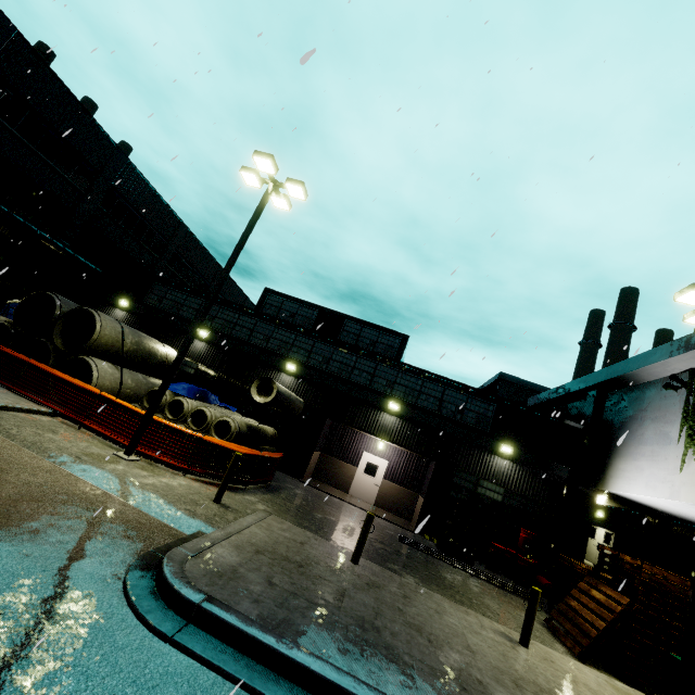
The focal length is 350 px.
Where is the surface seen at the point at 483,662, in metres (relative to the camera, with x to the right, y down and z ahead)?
(2.41, 5.58, 6.14)

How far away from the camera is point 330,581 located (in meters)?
6.89

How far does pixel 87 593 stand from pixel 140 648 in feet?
3.60

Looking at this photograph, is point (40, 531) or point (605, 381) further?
point (605, 381)

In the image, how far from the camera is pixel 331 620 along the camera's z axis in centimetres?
546

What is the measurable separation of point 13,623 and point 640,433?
19403 mm

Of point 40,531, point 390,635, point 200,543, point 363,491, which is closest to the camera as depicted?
point 40,531

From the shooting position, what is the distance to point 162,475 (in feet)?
31.7

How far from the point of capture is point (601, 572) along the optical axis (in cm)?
1162

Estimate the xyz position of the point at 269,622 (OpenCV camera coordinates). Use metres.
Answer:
(-1.06, 3.77, 4.75)

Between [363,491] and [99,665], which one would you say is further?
[363,491]

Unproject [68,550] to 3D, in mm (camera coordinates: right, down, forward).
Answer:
(-3998, 2907, 4988)

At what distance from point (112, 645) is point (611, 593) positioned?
11.7 m

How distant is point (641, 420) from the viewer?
1497cm

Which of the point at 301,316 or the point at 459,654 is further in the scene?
the point at 301,316

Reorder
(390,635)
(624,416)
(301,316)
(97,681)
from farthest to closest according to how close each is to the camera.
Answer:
(301,316) > (624,416) > (390,635) > (97,681)

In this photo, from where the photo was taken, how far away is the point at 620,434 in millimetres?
15992

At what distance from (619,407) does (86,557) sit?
20.6 m

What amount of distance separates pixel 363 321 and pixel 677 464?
1650cm

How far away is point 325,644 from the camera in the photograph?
4.78 metres

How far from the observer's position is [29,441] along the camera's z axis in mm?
8242

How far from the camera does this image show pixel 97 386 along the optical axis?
13031 mm

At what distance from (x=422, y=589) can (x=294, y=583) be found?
13.8ft
